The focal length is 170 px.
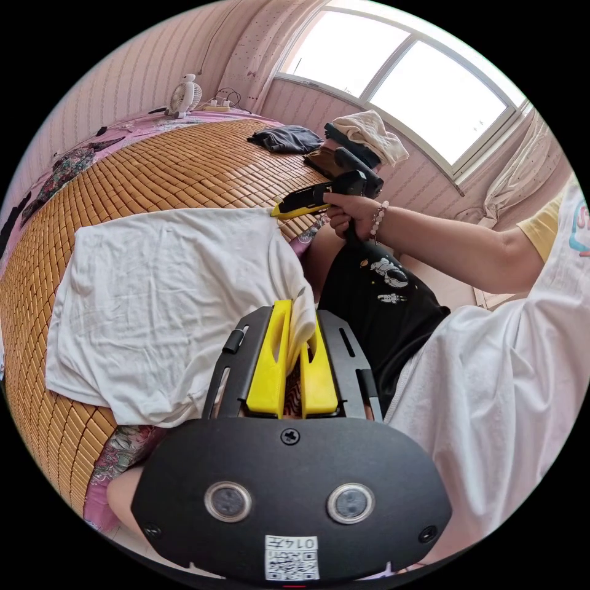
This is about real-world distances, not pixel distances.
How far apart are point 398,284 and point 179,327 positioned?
295 millimetres

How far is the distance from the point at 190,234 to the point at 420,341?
0.346 meters

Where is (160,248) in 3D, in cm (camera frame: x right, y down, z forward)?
(-20.3, -7.8, 20.2)

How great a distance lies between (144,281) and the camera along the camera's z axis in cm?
18.5

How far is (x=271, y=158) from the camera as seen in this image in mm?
447

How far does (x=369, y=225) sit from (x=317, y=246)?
0.134 metres

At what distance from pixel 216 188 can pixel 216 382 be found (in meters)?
0.400

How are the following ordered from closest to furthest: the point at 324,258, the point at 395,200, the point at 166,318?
the point at 166,318
the point at 324,258
the point at 395,200

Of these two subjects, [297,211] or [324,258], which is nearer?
[297,211]

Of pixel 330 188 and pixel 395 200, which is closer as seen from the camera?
pixel 330 188

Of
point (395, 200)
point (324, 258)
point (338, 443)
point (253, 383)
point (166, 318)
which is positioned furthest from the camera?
point (395, 200)

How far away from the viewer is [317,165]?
0.489 m

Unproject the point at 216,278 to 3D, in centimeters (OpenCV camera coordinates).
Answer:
(-11.2, -3.1, 22.4)

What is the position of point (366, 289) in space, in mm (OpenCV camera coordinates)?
(98, -16, 234)

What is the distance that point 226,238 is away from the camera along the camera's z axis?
0.810 feet

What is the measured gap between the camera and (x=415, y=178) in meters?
0.939

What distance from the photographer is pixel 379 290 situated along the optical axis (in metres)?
0.224

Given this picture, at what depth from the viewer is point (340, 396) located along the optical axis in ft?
0.207

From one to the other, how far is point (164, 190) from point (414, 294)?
510mm

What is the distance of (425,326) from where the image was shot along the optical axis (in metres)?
0.181

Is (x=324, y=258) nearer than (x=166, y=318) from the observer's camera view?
No

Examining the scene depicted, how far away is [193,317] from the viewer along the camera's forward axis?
19.6cm

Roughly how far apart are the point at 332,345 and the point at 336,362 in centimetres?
1.1
